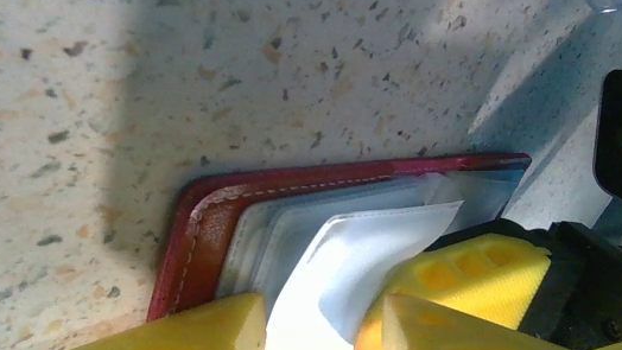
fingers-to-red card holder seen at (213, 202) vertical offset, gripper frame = 31 millimetres up
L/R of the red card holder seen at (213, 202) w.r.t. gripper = left
